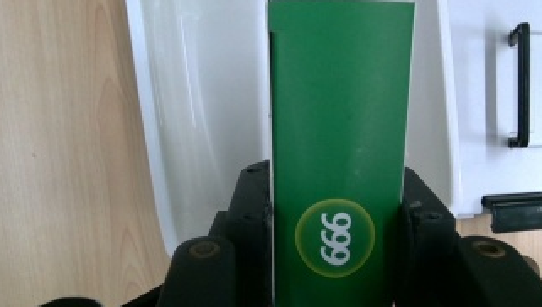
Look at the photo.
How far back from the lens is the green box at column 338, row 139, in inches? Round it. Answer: About 3 inches from the camera.
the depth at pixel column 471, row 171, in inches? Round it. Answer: Looks like 13 inches.
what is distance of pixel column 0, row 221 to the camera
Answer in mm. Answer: 304 millimeters from the camera.
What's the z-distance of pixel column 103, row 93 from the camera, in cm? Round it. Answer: Close to 31 centimeters.
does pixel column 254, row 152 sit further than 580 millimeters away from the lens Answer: No
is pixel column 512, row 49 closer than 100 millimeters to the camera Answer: No
